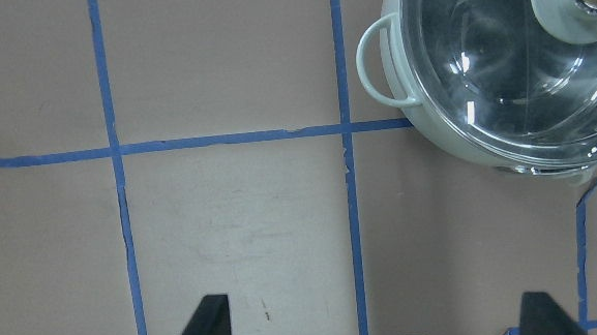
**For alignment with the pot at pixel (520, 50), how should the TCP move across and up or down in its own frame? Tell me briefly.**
Shift 5.3 in to the right and 4.0 in up.

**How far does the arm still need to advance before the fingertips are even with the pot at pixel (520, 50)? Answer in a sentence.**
Ignoring sideways offset, the pot is ahead of the fingertips along the gripper's pointing direction by 10.9 in.

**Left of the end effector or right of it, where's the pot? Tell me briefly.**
The pot is positioned to the gripper's right.

